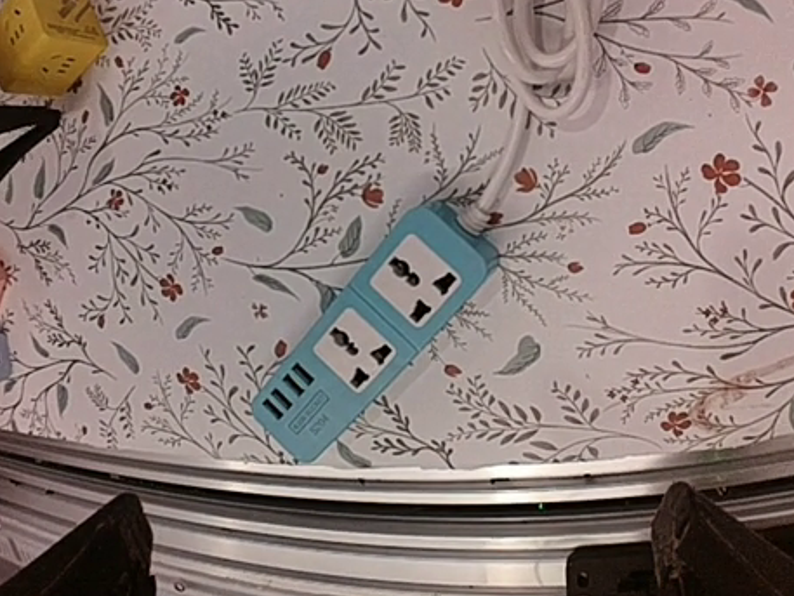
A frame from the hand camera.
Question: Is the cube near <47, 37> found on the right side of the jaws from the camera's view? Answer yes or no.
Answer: No

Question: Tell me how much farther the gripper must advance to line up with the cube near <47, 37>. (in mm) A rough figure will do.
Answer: Approximately 276 millimeters

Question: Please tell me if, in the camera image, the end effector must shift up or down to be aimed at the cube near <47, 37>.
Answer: Up

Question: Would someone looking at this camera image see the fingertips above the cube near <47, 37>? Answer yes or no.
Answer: No

